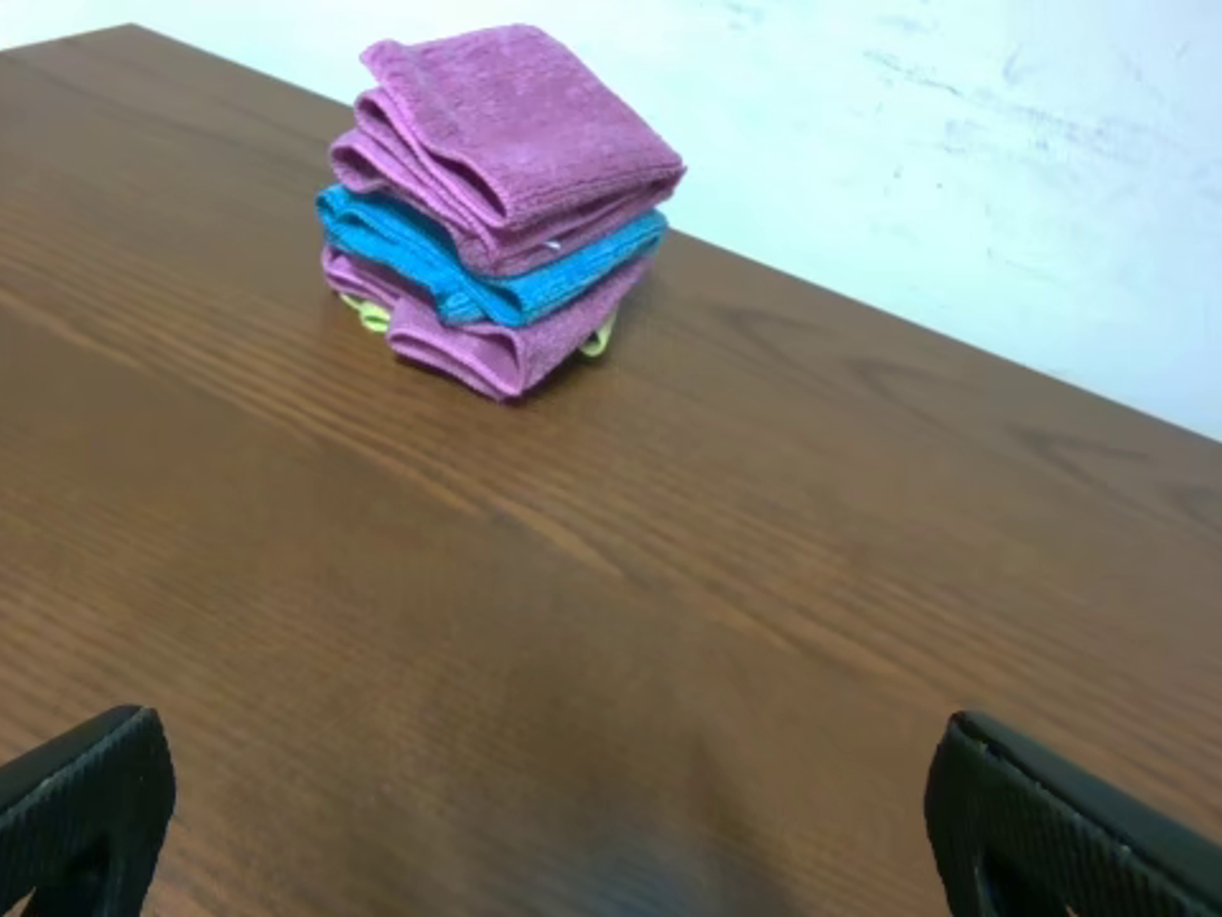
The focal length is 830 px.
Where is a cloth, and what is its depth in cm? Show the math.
Pixel: (495, 138)
Edge pixels: (363, 54), (621, 226)
Apparent size = √((621 - 363)² + (226 - 54)²) = 310 px
True size ≈ 13.7 cm
Distance from the camera = focal length · true size / apparent size = 830 · 13.7 / 310 = 36.7 cm
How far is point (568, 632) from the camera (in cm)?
30.3
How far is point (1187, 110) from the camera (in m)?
0.492
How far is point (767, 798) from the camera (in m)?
0.272
